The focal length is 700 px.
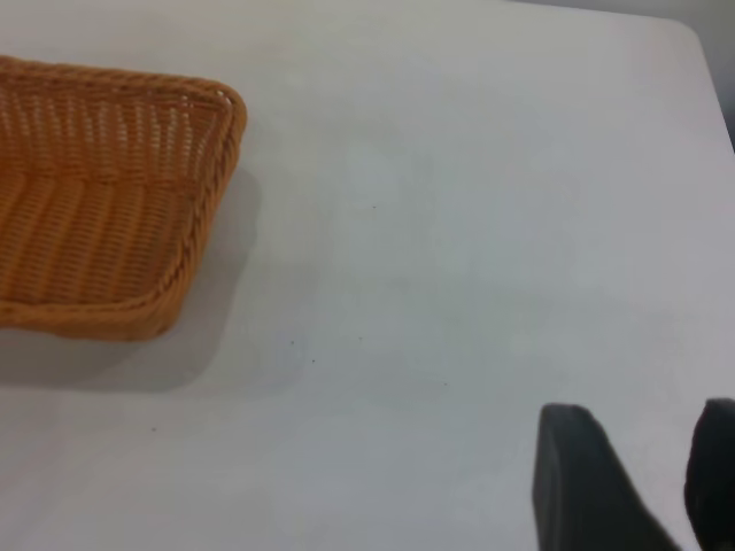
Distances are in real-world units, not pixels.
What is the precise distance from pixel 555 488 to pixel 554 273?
1.453ft

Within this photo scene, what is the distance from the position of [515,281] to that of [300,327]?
0.533 feet

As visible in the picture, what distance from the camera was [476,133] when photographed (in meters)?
0.60

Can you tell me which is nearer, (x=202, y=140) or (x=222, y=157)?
(x=222, y=157)

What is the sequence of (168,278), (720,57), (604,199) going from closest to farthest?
1. (168,278)
2. (604,199)
3. (720,57)

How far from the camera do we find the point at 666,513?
16.85 inches

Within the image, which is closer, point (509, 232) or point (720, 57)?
point (509, 232)

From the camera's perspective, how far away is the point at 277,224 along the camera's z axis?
0.53 m

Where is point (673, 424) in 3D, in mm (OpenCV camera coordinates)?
(204, 94, 461)

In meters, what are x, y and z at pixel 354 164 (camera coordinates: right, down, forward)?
(-0.006, -0.096, 0.571)

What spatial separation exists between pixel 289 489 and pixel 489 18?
49.3 centimetres

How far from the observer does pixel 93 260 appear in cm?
48.4

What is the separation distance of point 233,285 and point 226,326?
34mm

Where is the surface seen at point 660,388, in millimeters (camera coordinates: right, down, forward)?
(202, 73, 475)

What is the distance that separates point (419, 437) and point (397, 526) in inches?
2.24

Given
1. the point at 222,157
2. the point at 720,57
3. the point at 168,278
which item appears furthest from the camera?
the point at 720,57

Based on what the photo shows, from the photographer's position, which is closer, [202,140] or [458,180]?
[202,140]

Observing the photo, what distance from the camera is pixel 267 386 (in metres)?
0.46

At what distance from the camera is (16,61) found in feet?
1.63

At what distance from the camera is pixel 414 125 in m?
0.60

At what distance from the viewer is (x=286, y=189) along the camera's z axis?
55.3cm

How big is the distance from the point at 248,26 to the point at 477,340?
1.235 ft

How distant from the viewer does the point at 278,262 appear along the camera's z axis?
0.51 meters
